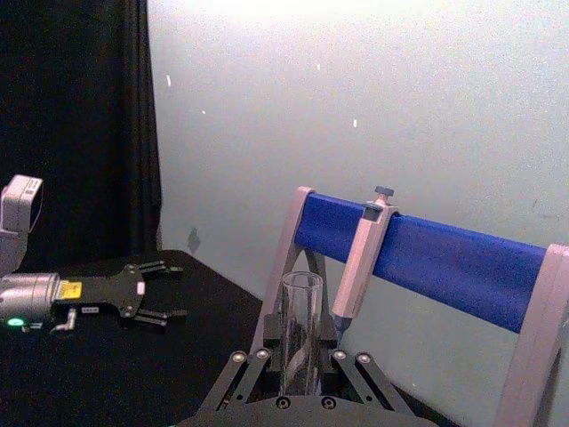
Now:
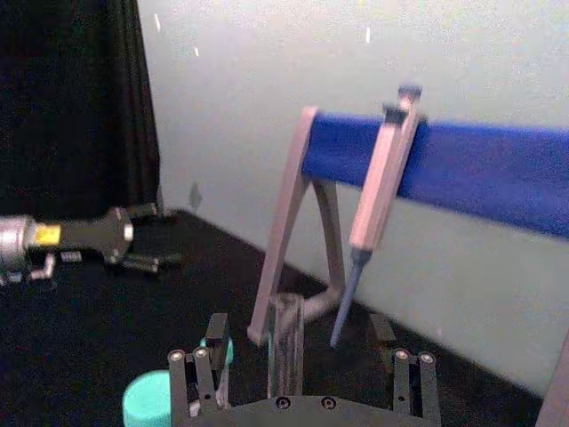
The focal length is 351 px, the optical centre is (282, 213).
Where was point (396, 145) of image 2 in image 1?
[372, 234]
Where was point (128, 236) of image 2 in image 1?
[141, 292]
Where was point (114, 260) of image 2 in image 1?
[128, 314]
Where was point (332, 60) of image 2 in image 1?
[325, 138]
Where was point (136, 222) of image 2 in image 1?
[146, 277]
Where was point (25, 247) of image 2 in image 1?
[51, 301]
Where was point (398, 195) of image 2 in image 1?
[374, 274]
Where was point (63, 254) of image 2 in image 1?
[83, 308]
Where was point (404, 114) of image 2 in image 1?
[379, 210]
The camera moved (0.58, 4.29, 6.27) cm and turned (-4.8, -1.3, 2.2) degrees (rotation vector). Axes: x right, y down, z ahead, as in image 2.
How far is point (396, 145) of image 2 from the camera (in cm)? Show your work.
Same point in image 1: (372, 234)
Lens distortion: small
With the camera's turn undone = (372, 234) rotated by (4.8, 1.3, -2.2) degrees = (381, 201)
Parallax in y = 201 − 145 = 56 px
Pixels from centre = 201 − 213 = -12 px
Depth = (focal length × move down − pixels from centre × move ahead) ÷ parallax = (351 × 4.29 − (-12) × 6.27) ÷ 56 = (1505.79 − (-75.24)) ÷ 56 = 1581.03 ÷ 56 = 28.2 cm
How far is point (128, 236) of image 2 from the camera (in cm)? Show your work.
Same point in image 1: (141, 292)
Lens distortion: small
With the camera's turn undone = (141, 292) rotated by (4.8, 1.3, -2.2) degrees = (155, 266)
Parallax in y = 266 − 236 = 30 px
Pixels from centre = 266 − 213 = 53 px
Depth = (focal length × move down − pixels from centre × move ahead) ÷ parallax = (351 × 4.29 − 53 × 6.27) ÷ 30 = (1505.79 − 332.31) ÷ 30 = 1173.48 ÷ 30 = 39.1 cm
